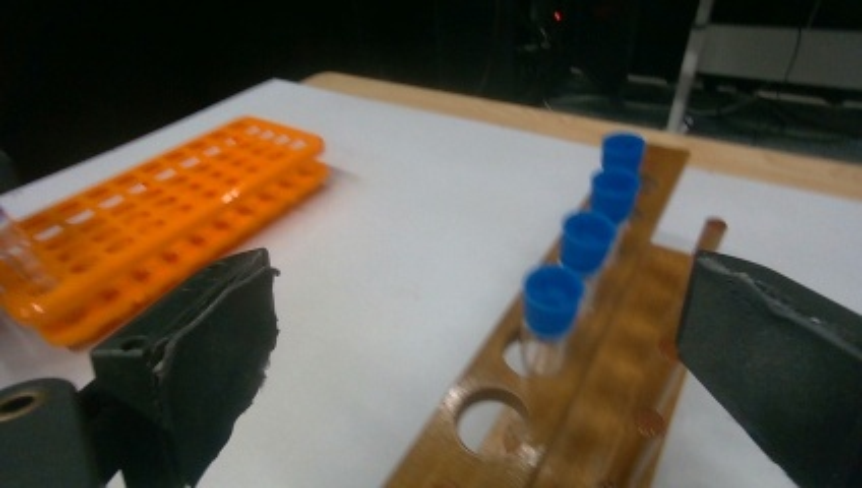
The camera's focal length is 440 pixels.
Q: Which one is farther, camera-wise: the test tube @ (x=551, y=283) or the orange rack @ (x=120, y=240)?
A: The orange rack
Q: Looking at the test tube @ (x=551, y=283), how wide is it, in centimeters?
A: 1.4 centimeters
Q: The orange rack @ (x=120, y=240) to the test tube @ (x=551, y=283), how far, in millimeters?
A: 302 millimeters
